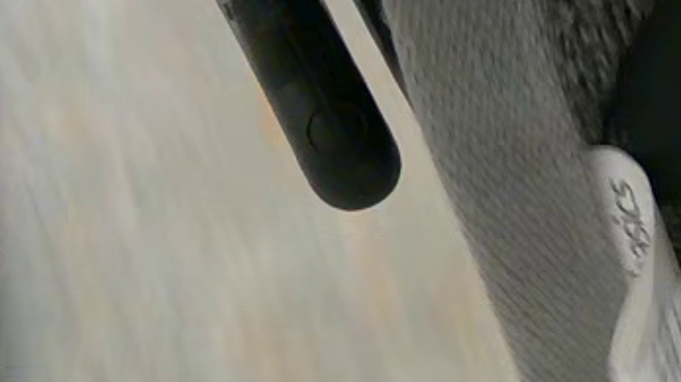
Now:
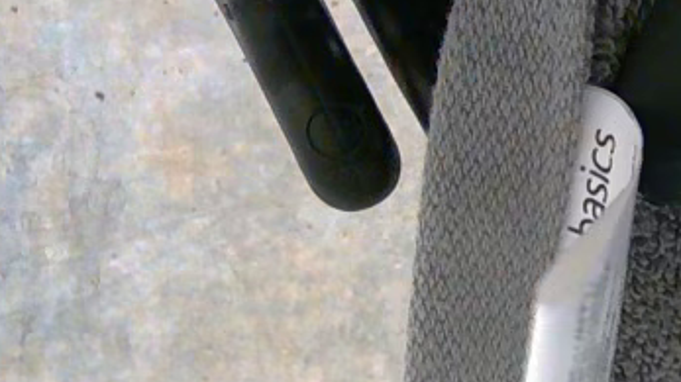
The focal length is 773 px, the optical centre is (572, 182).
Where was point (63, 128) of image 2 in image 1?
[143, 345]
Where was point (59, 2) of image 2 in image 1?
[128, 216]
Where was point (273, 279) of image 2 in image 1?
out of view
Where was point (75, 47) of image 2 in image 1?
[147, 260]
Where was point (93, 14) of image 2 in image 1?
[162, 223]
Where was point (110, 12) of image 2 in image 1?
[179, 218]
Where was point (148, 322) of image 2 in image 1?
out of view
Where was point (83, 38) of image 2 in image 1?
[154, 248]
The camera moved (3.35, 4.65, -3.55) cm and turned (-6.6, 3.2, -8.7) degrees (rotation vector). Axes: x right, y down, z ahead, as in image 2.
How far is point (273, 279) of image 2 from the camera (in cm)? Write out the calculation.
Same point in image 1: out of view, so can't triangulate
Depth by eye ≈ 59.7 cm
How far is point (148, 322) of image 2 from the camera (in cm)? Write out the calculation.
Same point in image 1: out of view, so can't triangulate
Depth by eye ≈ 57.9 cm
